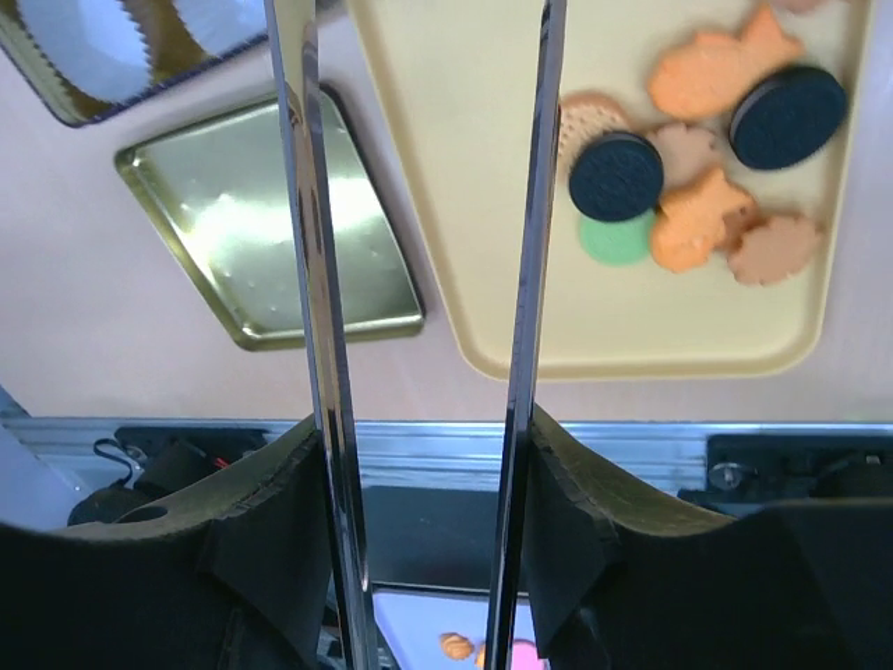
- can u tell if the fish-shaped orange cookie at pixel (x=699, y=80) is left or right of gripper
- right
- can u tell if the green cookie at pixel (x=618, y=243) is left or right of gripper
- right
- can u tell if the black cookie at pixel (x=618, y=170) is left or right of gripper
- right
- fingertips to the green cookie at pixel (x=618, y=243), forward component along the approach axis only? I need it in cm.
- 16.0 centimeters
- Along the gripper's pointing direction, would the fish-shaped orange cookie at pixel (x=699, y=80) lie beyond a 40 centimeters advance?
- no
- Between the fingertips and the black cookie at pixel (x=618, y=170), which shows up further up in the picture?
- the black cookie at pixel (x=618, y=170)
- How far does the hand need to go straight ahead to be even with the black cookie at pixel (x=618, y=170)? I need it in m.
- 0.154 meters
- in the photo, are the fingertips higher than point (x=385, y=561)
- yes
